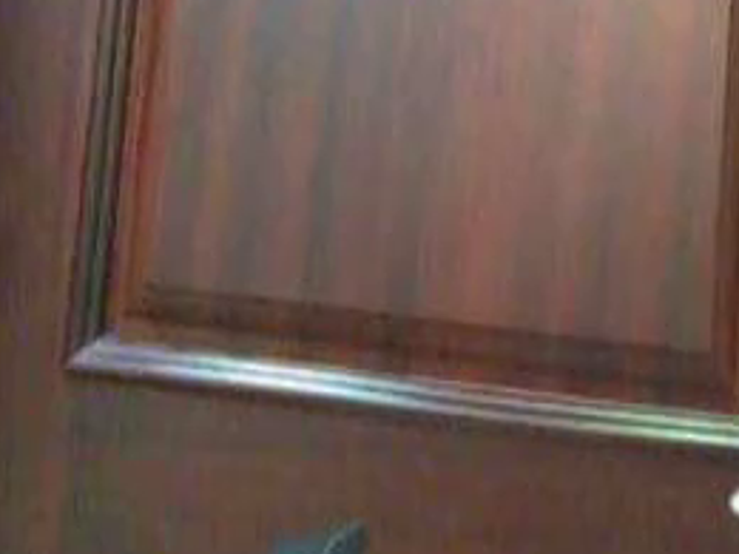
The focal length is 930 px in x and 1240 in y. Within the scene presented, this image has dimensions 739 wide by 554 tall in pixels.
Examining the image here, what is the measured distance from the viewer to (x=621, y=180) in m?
0.56

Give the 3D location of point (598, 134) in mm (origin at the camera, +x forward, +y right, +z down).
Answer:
(567, 144, -68)

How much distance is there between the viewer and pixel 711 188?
1.800 ft

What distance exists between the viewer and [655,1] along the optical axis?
1.849 feet

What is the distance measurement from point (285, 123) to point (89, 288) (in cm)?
14.7

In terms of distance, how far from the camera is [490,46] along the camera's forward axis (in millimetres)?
586

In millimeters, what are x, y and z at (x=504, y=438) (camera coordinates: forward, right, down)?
(563, 84, 74)

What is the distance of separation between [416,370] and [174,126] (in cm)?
19.7

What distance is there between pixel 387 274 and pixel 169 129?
16.0 cm

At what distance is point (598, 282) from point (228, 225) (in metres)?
0.24

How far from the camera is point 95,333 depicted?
0.63m

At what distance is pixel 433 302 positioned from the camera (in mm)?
583

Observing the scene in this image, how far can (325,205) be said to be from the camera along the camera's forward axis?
60.3 centimetres

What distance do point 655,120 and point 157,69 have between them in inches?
12.66

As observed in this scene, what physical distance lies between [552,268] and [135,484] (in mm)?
280

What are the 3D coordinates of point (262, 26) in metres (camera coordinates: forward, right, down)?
(0.619, -0.066, -0.122)

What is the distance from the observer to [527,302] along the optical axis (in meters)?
0.57

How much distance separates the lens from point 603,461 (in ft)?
1.80
